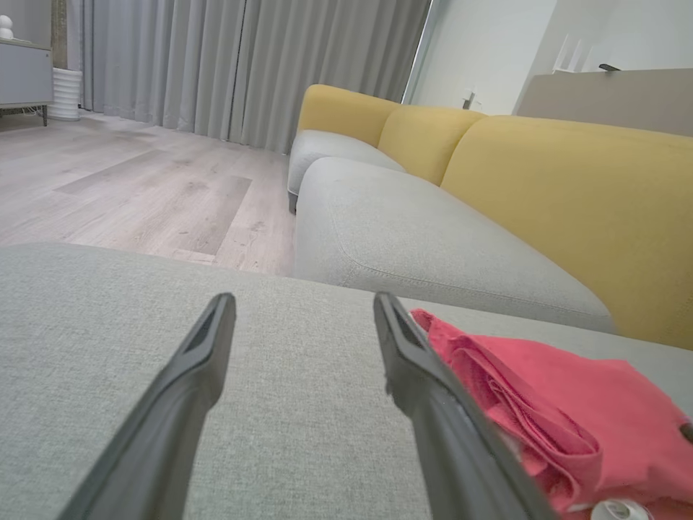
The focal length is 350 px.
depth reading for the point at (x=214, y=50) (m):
3.1
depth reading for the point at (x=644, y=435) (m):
0.2
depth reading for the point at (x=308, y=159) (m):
1.7
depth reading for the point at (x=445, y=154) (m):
1.7
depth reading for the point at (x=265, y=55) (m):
3.2
